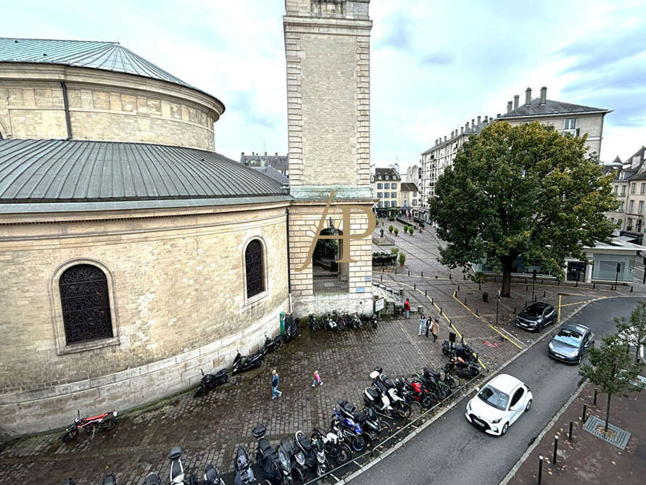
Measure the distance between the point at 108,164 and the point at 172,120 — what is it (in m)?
5.55

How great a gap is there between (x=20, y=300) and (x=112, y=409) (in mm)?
5064

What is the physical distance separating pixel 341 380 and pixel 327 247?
631 inches

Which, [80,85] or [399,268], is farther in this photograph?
[399,268]

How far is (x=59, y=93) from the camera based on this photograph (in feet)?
48.3

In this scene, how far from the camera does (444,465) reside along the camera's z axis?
10.4 m

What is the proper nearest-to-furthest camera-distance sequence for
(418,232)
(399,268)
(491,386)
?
(491,386)
(399,268)
(418,232)

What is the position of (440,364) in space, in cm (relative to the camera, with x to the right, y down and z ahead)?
(583, 597, 1590)

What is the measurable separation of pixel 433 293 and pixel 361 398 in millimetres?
15586

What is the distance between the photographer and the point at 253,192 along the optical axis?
16.0 meters

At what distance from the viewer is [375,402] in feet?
41.1

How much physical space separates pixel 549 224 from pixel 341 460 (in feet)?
68.7

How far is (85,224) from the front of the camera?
11.5 meters

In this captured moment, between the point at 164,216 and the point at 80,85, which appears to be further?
the point at 80,85

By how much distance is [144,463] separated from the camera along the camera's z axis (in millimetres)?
10726

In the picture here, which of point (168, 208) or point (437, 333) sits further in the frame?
point (437, 333)

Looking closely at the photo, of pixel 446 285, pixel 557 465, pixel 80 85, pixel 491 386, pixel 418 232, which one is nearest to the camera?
pixel 557 465

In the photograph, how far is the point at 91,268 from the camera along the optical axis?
1203cm

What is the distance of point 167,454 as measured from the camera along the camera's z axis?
11.1 meters

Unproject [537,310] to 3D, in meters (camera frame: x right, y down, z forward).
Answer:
(13.57, 4.27, 19.94)

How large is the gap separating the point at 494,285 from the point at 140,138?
2927cm

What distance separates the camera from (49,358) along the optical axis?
38.5ft

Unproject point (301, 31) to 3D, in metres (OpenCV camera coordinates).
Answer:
(-1.24, -12.39, 18.32)
